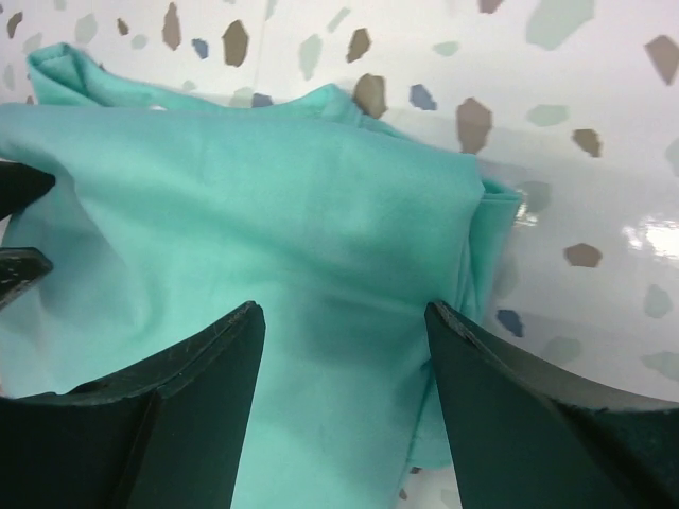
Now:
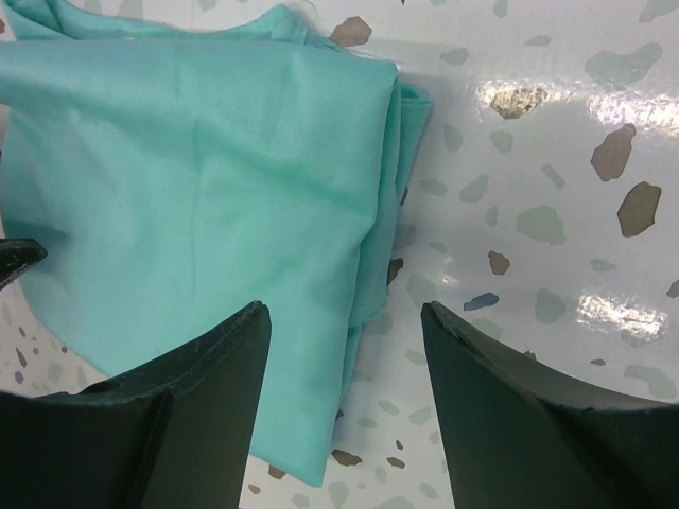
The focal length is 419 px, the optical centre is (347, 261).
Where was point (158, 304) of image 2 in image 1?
out of view
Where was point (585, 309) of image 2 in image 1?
out of view
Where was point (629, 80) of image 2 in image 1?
out of view
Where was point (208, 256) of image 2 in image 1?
out of view
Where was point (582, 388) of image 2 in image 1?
on the gripper
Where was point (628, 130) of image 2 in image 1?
out of view
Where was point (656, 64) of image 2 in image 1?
out of view
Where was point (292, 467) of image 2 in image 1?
out of view
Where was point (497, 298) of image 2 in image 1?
out of view
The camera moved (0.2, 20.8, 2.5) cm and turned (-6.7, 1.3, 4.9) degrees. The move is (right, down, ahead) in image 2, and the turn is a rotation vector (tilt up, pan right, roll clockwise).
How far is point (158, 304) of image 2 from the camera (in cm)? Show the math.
Match in image 1: out of view, so can't triangulate
Depth: about 24.3 cm
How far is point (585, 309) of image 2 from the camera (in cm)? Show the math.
Match in image 1: out of view, so can't triangulate
Depth: about 17.0 cm
